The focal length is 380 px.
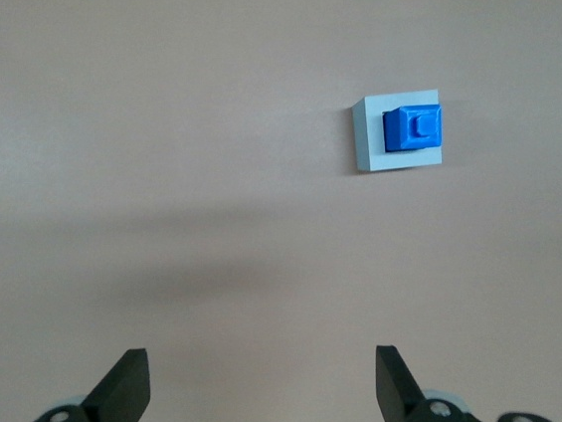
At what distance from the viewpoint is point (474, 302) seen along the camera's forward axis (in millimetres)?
574

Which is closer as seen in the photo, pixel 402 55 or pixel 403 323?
pixel 402 55

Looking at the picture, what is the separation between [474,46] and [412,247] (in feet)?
0.983

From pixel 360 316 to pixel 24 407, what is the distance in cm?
53.0

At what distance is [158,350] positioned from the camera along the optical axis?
1.887 ft

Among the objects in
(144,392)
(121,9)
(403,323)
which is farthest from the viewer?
(403,323)

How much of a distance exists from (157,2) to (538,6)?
1.735ft

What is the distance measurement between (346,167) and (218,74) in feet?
0.729

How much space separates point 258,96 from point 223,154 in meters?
0.096

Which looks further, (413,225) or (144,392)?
(413,225)

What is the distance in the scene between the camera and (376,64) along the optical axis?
0.534 meters

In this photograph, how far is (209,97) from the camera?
1.760ft

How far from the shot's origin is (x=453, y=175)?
553mm

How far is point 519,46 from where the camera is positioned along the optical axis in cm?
53.2

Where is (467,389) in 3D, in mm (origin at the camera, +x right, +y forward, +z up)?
(293, 591, -282)

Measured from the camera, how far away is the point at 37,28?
1.711ft

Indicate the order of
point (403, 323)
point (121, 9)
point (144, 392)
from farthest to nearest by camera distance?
point (403, 323) → point (121, 9) → point (144, 392)

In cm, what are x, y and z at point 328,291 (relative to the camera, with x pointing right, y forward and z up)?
(7.1, 56.9, -11.9)

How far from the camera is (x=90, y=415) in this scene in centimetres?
10.5

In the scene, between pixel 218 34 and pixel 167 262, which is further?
pixel 167 262

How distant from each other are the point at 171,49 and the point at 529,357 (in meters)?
0.708

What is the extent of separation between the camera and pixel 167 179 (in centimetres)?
54.9

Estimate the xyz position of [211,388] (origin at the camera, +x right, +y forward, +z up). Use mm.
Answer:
(-106, 585, -272)
